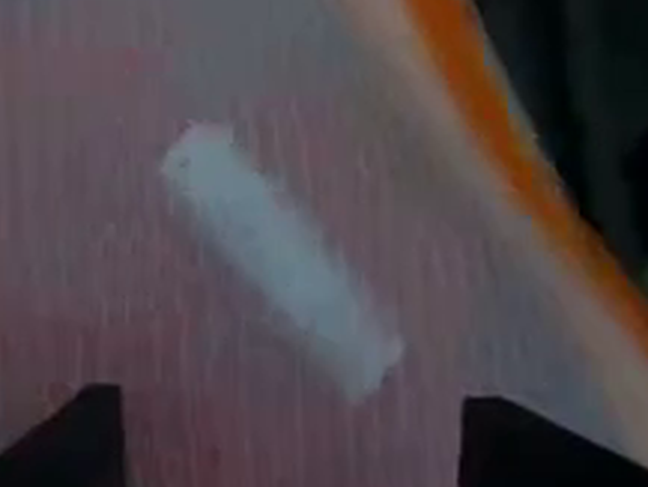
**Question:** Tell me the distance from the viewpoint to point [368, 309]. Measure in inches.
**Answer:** I'd say 6.0 in.

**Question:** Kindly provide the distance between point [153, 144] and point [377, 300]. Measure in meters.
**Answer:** Approximately 0.042 m.

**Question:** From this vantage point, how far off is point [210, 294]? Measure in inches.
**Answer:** Somewhere near 5.9 in.

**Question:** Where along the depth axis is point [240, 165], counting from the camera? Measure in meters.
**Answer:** 0.151 m or so.

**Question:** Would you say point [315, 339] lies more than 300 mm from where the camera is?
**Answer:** No.

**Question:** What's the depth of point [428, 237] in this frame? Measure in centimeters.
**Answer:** The depth is 15.5 cm.

